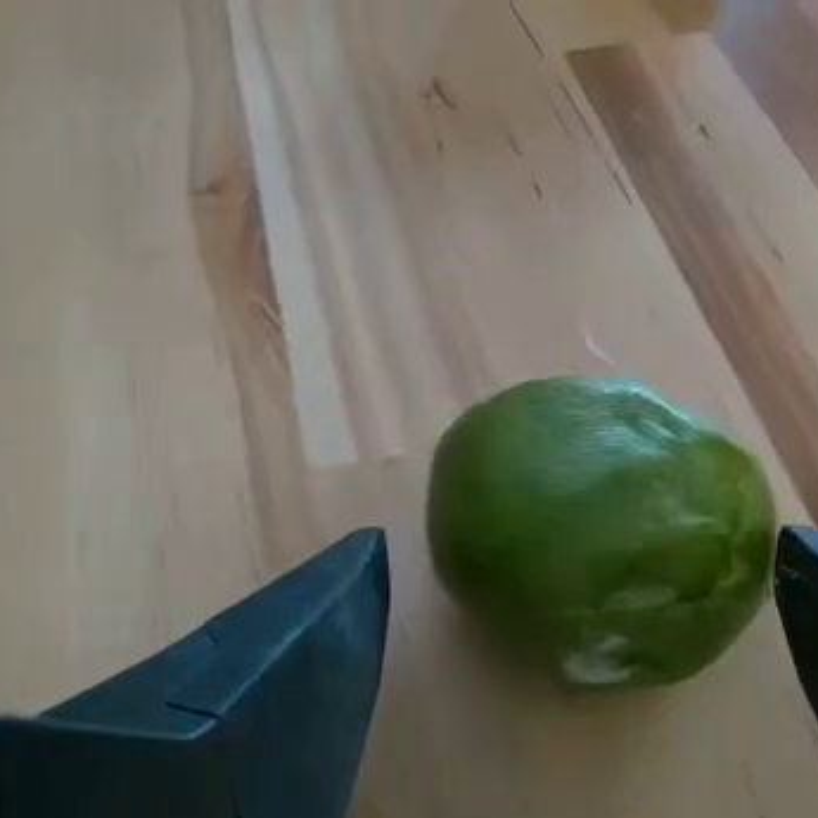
Q: What's the green fruit's width? I need it in cm.
A: 5.0 cm
Q: Find the distance between the green fruit and the camera. I need it in cm.
A: 9.8 cm
